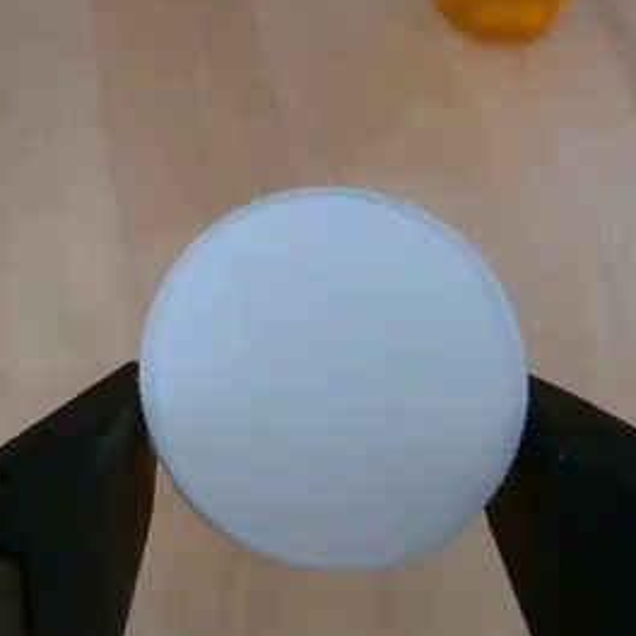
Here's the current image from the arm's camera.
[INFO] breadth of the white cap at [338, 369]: 4.4 centimetres
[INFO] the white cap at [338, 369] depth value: 9.1 centimetres
